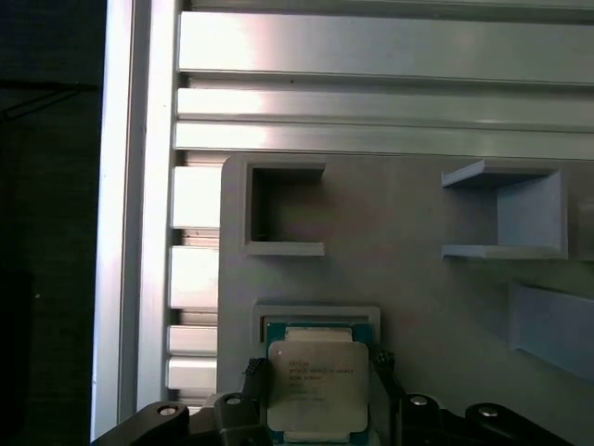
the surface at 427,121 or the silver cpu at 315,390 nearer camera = The silver cpu at 315,390.
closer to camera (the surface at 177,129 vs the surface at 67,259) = The surface at 177,129.
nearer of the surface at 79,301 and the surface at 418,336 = The surface at 418,336.
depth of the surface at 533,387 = 178 millimetres.
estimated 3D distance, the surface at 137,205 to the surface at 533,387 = 216 millimetres.
